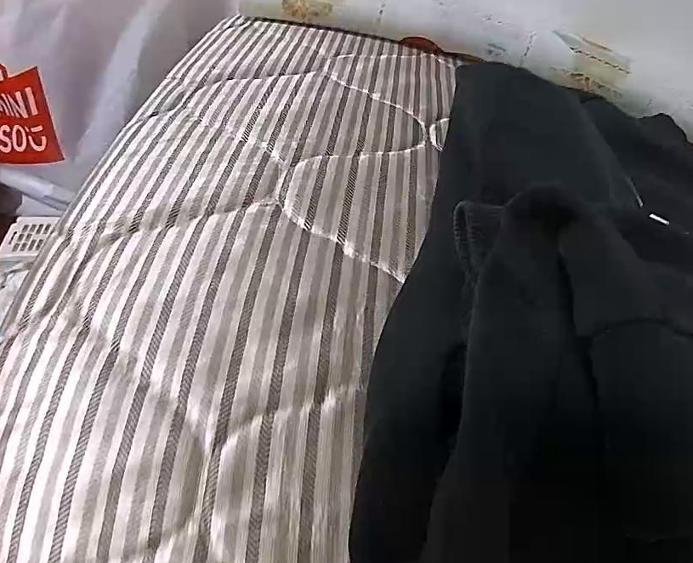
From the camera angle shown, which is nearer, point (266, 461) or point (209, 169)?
point (266, 461)

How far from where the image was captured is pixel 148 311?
195 millimetres

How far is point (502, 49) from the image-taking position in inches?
15.75

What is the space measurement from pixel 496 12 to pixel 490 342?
38.9 cm

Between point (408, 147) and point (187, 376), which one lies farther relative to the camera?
point (408, 147)

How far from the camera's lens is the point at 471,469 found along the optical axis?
4.05 inches

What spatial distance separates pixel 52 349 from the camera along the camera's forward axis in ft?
0.584

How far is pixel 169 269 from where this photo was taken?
8.28 inches

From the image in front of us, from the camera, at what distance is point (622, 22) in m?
0.404

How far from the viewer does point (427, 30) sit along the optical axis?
1.306 feet

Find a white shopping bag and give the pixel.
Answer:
[54, 55]

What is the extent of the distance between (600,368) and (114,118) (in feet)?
1.349

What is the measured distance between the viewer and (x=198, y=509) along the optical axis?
148 mm

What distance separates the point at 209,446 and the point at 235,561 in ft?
0.127

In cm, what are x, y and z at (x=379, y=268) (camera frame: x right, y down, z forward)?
(1.4, -0.6, 22.4)

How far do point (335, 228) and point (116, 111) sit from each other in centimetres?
27.3

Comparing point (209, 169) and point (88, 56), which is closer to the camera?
point (209, 169)

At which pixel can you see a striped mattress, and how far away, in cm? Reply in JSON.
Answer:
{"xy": [183, 349], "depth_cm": 18.6}

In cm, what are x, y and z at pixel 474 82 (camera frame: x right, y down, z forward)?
(6.7, -11.8, 28.3)
